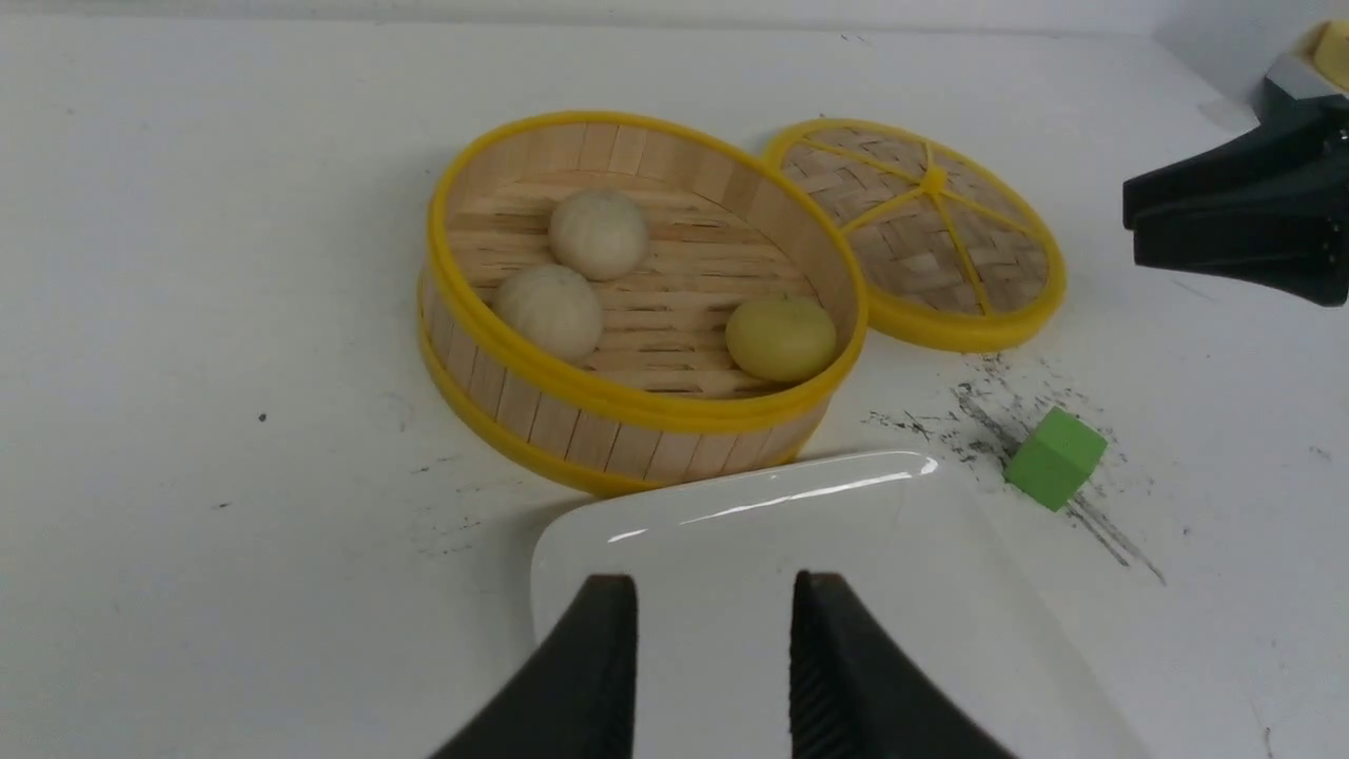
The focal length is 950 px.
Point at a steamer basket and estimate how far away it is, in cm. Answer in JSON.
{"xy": [653, 417], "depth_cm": 41.0}
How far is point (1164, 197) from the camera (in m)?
0.375
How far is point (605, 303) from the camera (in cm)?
49.0
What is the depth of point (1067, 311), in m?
0.659
